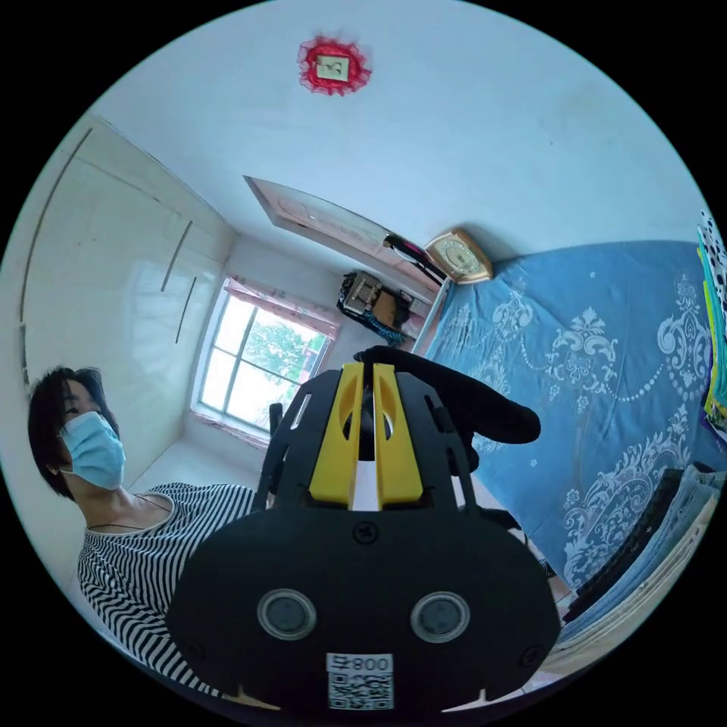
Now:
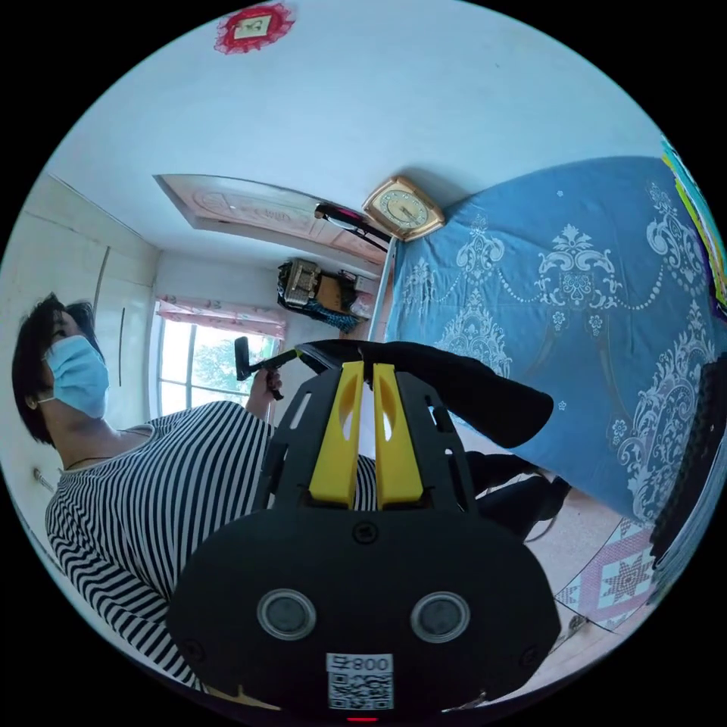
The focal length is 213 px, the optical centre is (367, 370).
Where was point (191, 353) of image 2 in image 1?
[248, 330]
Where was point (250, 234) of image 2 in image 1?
[323, 241]
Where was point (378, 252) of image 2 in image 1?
[434, 284]
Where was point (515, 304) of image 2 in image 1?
[525, 369]
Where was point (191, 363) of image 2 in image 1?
[246, 339]
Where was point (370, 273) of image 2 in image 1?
[425, 298]
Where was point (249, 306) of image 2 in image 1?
[310, 302]
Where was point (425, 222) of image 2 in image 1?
[476, 272]
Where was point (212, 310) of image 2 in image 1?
[276, 299]
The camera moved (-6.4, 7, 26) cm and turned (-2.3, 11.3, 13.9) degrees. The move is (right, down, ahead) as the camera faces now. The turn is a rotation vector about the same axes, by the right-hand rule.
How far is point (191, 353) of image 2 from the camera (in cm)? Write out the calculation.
In image 1: (248, 330)
Lens distortion: too large to triangulate
Estimated depth ≈ 367.4 cm
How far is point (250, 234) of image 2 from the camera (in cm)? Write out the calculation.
In image 1: (323, 241)
Lens distortion: too large to triangulate
Estimated depth ≈ 228.8 cm
